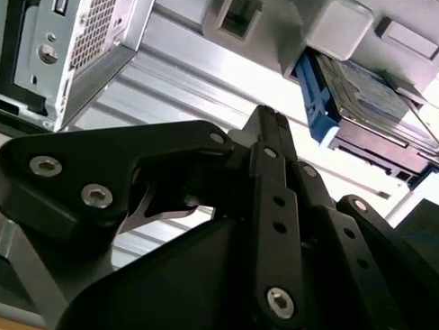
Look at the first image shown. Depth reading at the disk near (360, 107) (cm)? 21.4 cm
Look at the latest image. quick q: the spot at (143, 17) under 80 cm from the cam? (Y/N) Y
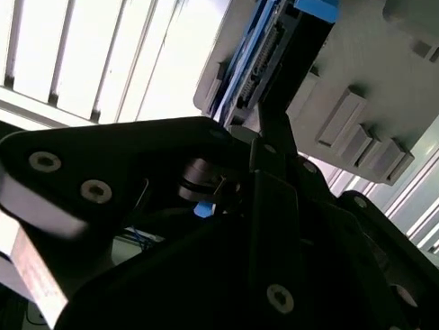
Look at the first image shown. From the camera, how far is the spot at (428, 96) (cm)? 33.8 cm
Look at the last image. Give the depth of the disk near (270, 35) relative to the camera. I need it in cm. 14.3 cm
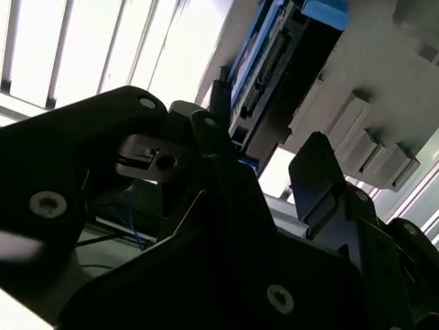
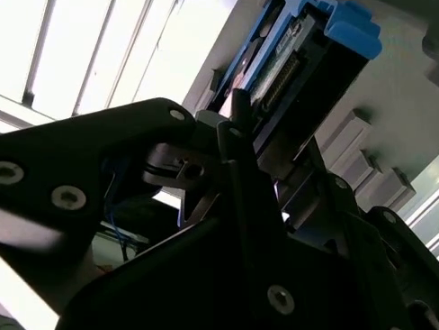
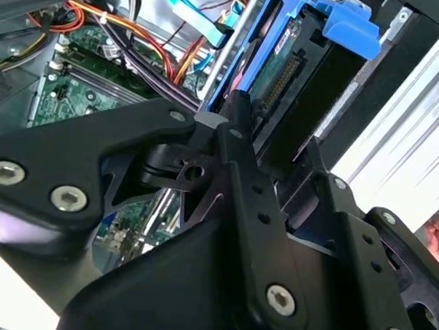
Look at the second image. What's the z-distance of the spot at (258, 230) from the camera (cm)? 8.0 cm
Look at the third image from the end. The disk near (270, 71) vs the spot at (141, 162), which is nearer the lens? the spot at (141, 162)
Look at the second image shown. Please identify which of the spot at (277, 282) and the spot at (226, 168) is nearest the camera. the spot at (277, 282)
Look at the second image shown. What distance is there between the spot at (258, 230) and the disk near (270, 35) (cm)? 9.3 cm
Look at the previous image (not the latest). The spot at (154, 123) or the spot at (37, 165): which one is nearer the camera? the spot at (37, 165)
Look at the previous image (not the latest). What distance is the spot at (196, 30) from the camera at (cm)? 25.6 cm
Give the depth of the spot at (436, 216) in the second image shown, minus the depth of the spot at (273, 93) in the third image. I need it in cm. 23.0 cm
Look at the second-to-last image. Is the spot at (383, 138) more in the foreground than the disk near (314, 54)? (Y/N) N
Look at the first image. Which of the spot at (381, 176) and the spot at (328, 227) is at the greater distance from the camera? the spot at (381, 176)
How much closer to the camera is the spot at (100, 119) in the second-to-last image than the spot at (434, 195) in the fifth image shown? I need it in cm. 36.3 cm
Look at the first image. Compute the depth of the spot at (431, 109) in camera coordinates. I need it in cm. 34.5 cm
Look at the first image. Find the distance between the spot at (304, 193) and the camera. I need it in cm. 11.3 cm
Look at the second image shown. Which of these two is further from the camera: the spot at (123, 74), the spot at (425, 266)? the spot at (123, 74)
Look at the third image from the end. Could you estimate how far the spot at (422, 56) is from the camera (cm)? 26.4 cm
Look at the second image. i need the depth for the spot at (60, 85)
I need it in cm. 32.6 cm
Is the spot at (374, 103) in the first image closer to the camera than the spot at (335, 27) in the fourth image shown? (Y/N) N
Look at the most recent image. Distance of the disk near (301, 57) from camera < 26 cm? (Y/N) Y
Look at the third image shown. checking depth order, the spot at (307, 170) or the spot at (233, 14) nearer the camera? the spot at (307, 170)
